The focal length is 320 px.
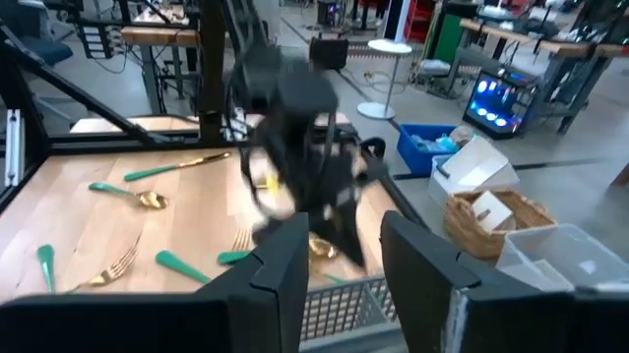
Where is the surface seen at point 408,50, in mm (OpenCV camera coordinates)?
(905, -1219, 3099)

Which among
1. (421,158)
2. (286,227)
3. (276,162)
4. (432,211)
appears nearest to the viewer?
(286,227)

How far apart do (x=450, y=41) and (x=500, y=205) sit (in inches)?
147.36

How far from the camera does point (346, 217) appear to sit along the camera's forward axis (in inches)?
14.55

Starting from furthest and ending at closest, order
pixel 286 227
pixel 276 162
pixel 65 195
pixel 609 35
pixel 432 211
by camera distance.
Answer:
1. pixel 609 35
2. pixel 432 211
3. pixel 65 195
4. pixel 276 162
5. pixel 286 227

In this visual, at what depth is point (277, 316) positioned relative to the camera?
64 millimetres

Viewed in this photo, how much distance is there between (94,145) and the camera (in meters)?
0.717

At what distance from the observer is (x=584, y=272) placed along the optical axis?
156.8cm

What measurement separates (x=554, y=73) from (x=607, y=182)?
44.45 inches

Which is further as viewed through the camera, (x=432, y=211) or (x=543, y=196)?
(x=543, y=196)

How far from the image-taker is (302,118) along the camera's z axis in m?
0.328

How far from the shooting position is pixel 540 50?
316.9 cm

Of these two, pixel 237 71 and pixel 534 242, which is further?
pixel 534 242

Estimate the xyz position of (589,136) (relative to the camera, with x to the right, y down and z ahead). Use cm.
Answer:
(299.0, -43.9, 347.6)

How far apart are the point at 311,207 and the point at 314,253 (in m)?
0.200

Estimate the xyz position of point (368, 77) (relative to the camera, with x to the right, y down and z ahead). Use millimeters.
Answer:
(760, -1397, 4509)

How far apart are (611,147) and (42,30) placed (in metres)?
5.163

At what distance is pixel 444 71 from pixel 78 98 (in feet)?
15.963

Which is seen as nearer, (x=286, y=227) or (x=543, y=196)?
(x=286, y=227)

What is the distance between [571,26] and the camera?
3.142 meters

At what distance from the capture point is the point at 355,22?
5.704 metres

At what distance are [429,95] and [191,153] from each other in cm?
395.7

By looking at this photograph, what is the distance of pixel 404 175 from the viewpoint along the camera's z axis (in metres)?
2.474
